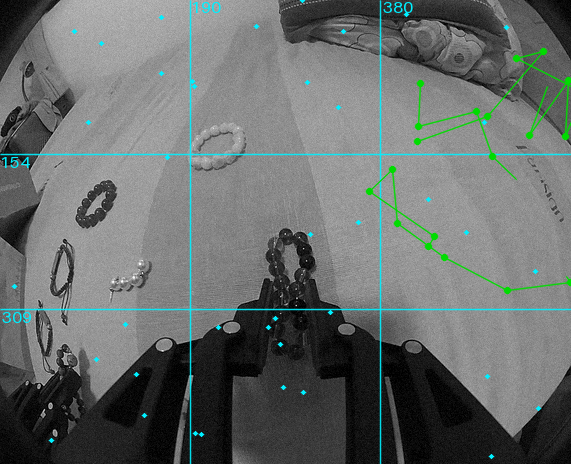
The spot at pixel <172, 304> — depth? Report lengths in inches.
5.1 in
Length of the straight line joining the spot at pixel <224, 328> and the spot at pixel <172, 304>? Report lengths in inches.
3.2 in
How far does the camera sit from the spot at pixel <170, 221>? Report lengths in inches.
6.5 in
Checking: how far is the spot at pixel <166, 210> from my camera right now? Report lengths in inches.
6.7 in
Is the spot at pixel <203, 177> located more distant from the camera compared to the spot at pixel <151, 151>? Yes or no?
no
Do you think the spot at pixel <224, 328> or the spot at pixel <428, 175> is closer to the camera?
the spot at pixel <224, 328>
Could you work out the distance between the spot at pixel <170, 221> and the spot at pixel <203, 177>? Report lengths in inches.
2.0 in
